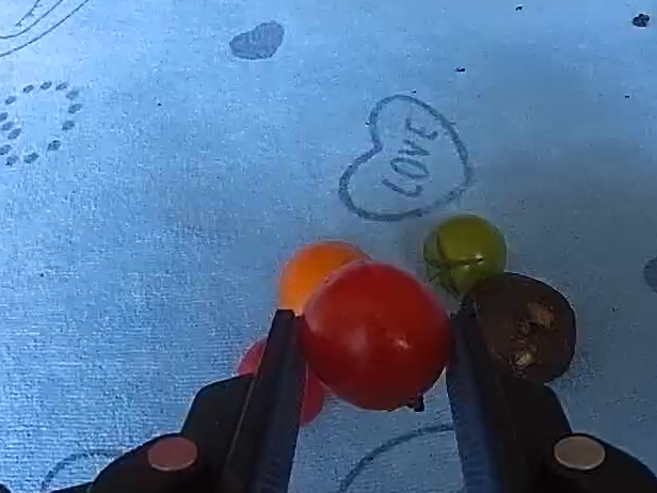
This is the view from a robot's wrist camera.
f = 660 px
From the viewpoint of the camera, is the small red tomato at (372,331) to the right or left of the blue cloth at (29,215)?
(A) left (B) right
B
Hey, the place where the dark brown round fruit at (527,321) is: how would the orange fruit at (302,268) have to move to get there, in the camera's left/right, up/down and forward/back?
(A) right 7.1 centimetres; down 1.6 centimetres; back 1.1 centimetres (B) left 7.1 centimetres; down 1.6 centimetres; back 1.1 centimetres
A
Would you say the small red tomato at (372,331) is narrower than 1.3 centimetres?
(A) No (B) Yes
A
